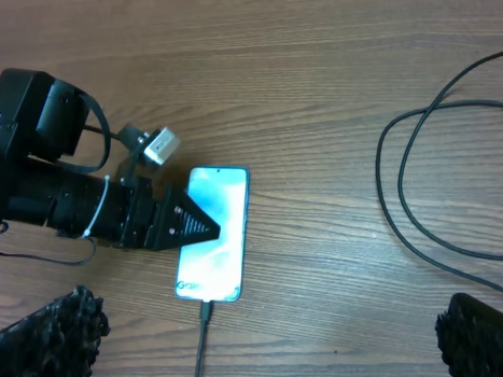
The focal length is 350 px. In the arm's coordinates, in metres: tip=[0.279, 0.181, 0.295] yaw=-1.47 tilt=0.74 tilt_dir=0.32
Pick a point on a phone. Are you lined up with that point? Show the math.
Phone: at (210, 260)
Where the gripper would land, going straight down: (333, 291)
Offset right in the image ≈ -0.142 m
Offset up in the image ≈ 0.034 m
Image right, in the arm's axes = (cos(yaw), sin(yaw)) = (cos(-1.47), sin(-1.47)) = (0.101, -0.995)
Image up, in the arm's axes = (-sin(yaw), cos(yaw)) = (0.995, 0.101)
Move = offset right × image right + offset up × image up = -0.142 × (0.101, -0.995) + 0.034 × (0.995, 0.101) = (0.019, 0.145) m
New position = tip + move = (0.279, 0.181) + (0.019, 0.145) = (0.298, 0.326) m
Distance to move = √(0.019² + 0.145²) = 0.146 m
Lined up (within 0.02 m)? 0.146 ≥ 0.02, so no
